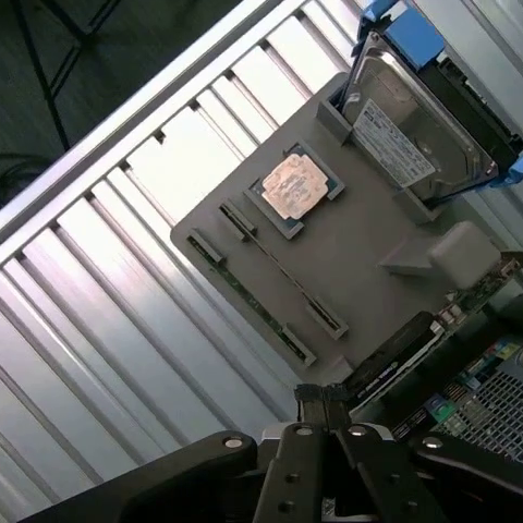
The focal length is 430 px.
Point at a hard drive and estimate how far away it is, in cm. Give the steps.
Pixel: (410, 133)
Edges: (353, 71), (460, 191)
Size in the image = sqrt((460 - 353)^2 + (191 - 71)^2) = 161 px
Physical size: about 10.0 cm
Depth = focal length * physical size / size in the image = 430 * 10.0 / 161 = 26.7 cm
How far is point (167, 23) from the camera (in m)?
1.16
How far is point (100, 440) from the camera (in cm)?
37.2
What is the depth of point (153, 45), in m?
1.16
